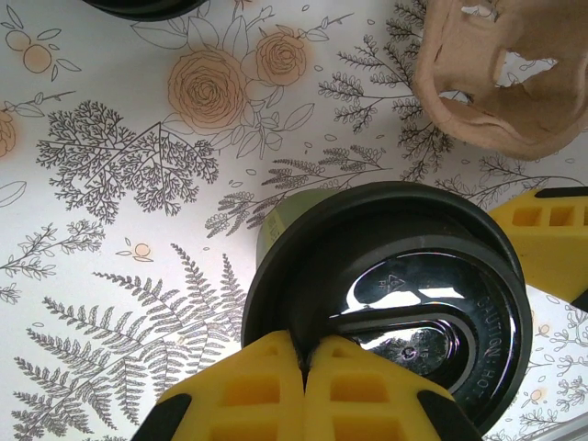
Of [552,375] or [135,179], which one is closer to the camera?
[135,179]

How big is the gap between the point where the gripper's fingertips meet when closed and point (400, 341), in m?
0.03

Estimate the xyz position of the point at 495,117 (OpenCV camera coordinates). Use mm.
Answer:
(97, -51, 173)

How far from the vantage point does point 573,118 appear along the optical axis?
17.8 centimetres

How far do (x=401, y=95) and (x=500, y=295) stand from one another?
0.457 ft

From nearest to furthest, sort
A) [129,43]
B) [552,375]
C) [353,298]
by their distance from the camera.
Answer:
1. [353,298]
2. [129,43]
3. [552,375]

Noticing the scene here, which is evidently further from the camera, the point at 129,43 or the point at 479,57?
the point at 479,57

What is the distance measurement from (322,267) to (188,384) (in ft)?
0.13

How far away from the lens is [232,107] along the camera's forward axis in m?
0.19

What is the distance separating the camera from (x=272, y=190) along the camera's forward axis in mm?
199

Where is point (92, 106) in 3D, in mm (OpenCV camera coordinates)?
(-100, -56, 174)

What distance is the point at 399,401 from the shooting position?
0.06m

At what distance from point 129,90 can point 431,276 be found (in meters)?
0.16

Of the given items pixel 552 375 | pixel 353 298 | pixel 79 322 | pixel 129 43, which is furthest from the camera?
pixel 552 375

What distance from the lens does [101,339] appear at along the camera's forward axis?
0.20 metres

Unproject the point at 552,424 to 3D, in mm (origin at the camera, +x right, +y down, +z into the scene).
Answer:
(201, 161, 280)

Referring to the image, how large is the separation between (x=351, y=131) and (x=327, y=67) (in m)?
0.04

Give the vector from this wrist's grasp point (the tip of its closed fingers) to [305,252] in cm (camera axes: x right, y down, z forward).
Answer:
(0.0, -2.6, 0.0)

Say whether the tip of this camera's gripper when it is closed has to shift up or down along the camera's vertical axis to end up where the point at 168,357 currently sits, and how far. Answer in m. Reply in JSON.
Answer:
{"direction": "down", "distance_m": 0.046}

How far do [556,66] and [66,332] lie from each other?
0.30 m

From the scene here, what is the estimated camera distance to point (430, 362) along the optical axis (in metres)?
0.10

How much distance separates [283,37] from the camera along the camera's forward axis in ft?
0.60

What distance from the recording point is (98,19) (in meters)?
0.17

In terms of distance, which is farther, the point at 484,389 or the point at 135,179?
the point at 135,179

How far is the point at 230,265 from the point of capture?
0.20m

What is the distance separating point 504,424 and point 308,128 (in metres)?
0.27

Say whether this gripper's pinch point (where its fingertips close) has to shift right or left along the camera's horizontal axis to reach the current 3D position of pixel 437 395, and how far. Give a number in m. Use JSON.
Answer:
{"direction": "right", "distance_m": 0.023}
